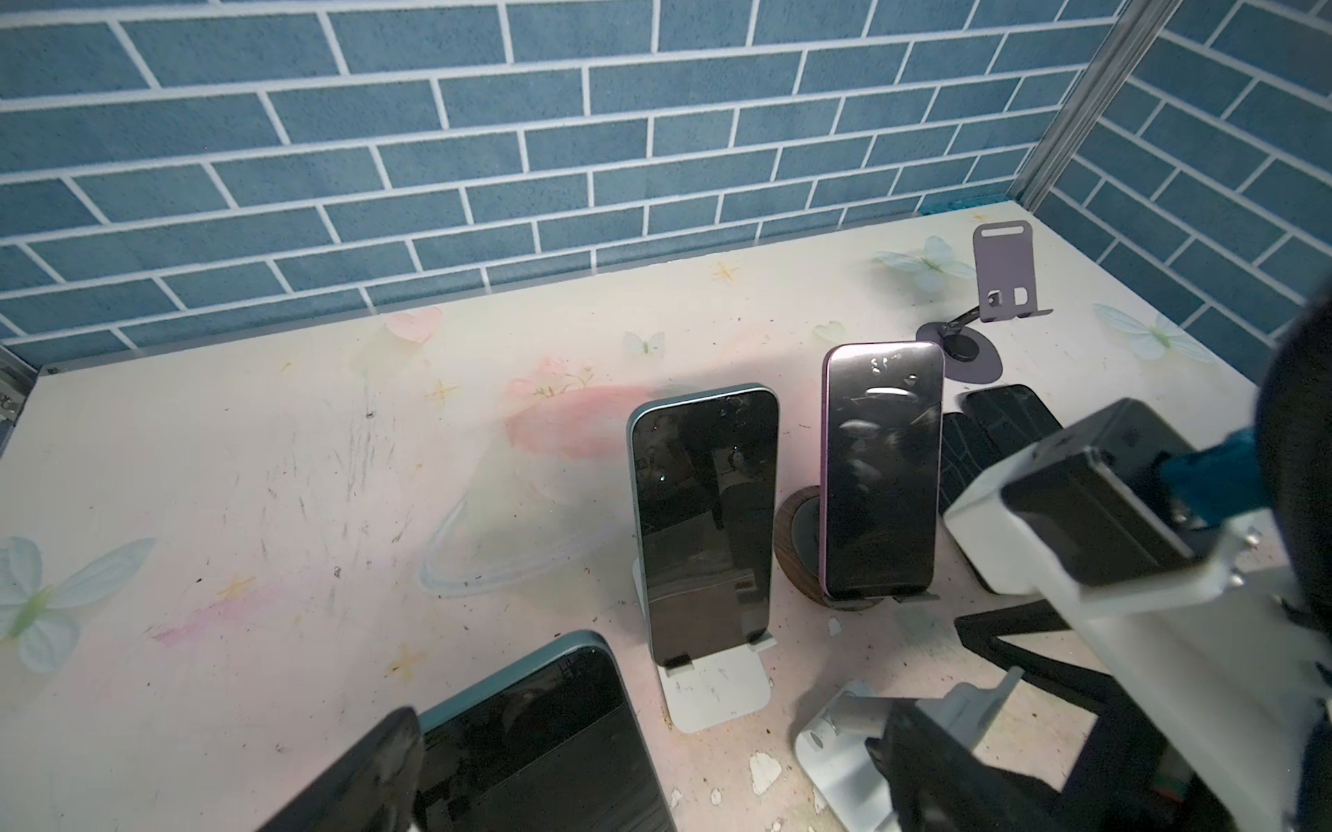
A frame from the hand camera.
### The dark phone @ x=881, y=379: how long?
Around 5.7 inches

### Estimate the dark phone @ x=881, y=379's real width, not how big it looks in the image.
Around 2.9 inches

